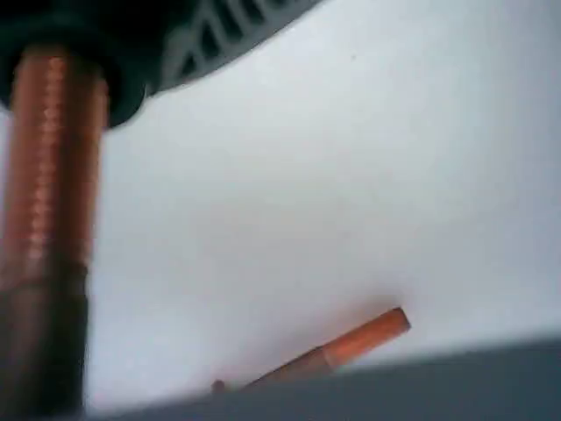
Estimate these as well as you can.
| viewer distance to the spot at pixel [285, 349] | 8.0 inches |
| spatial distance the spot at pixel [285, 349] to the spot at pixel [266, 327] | 0.6 inches |
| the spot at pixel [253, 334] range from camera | 8.1 inches |
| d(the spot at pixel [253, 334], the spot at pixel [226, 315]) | 0.7 inches |
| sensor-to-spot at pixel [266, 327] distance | 8.2 inches |
